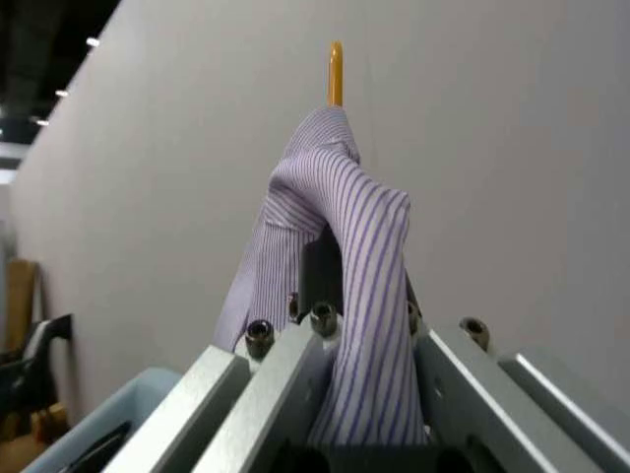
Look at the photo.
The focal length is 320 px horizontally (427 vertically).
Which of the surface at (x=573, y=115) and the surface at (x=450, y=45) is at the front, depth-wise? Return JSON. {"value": "surface at (x=573, y=115)"}
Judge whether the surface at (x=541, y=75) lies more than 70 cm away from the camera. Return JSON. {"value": false}
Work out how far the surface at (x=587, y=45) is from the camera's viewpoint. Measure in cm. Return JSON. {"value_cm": 45.2}
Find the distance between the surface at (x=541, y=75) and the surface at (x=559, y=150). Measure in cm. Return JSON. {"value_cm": 8.9}
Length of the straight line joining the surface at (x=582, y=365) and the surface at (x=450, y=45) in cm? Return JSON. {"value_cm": 42.1}
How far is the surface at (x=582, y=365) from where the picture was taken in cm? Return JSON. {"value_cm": 47.7}
